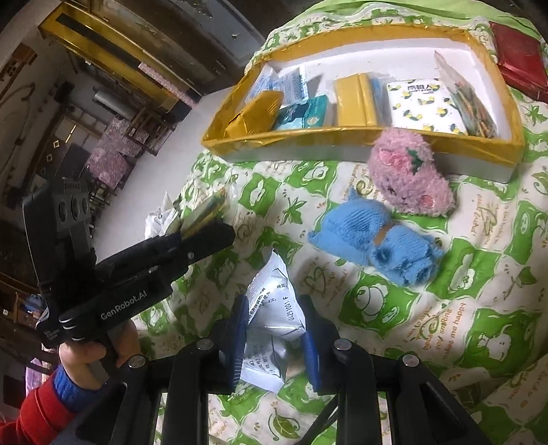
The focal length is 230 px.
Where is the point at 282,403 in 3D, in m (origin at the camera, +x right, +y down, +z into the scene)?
(0.006, 0.114, 0.111)

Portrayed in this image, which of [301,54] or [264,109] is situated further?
[301,54]

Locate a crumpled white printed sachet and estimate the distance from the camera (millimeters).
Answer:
(274,308), 112 millimeters

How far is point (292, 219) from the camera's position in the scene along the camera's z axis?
0.593 feet

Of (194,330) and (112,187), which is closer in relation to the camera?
(194,330)

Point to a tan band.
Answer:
[377,242]

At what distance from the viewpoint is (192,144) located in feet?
5.78

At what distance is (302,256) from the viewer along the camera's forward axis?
165mm

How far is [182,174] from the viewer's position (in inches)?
63.73

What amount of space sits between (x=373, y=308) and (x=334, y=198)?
8.4 cm

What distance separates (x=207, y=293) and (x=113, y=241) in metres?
2.66

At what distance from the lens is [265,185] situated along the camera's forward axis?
0.21 m

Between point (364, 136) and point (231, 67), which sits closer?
point (364, 136)

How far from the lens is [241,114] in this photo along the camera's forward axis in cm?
19.7

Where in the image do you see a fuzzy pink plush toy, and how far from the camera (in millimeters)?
[411, 174], 105 millimeters

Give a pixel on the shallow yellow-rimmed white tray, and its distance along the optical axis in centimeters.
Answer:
(348, 141), 14.3 centimeters

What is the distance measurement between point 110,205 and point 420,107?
4.08 m

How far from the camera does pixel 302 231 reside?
6.75 inches

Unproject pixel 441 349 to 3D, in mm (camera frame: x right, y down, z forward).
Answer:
(89, 64, 82)

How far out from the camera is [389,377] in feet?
0.19

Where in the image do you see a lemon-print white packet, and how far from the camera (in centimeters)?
[424, 104], 12.3 centimeters

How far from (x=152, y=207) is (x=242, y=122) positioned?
1.88 m
